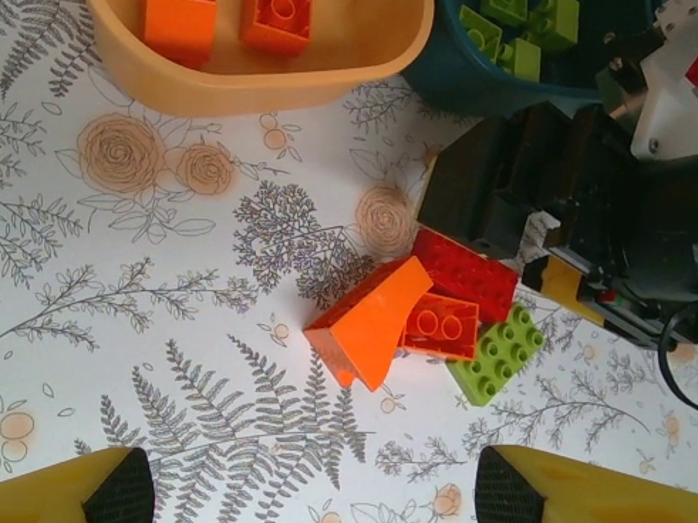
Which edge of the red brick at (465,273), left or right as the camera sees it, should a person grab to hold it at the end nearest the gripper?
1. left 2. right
1

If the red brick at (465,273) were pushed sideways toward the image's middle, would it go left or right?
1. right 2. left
2

